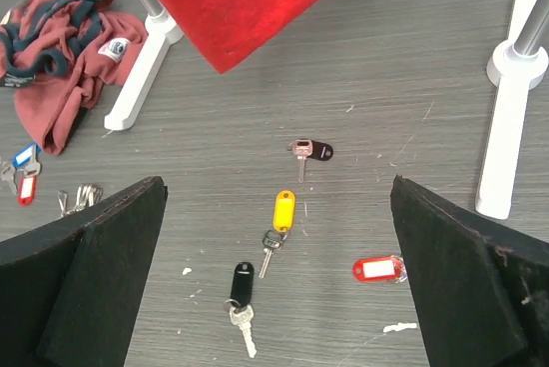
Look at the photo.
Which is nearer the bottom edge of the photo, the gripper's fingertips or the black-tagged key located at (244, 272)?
The black-tagged key located at (244, 272) is closer to the bottom edge than the gripper's fingertips.

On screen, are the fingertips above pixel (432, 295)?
Yes.

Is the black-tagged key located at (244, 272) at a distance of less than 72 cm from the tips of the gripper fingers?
Yes

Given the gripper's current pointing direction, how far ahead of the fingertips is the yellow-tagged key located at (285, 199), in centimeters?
The yellow-tagged key located at (285, 199) lies ahead of the gripper tips, along the gripper axis, by 15.5 cm.

